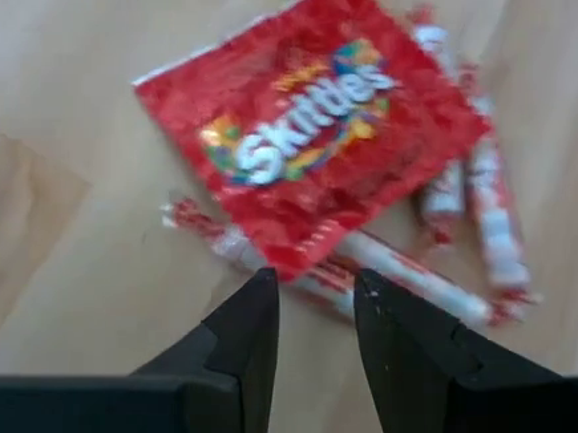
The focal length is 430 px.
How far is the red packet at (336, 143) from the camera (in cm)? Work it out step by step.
Physical span ≈ 6.8 cm
Opposite edges: (248, 28), (385, 206)
Span in pixels = √((385 - 248)² + (206 - 28)²) = 225 px
Depth = focal length × physical span / span in pixels = 430 × 6.8 / 225 = 13.0 cm
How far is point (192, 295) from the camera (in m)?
0.118
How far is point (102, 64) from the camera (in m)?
0.120
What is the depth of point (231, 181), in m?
0.115
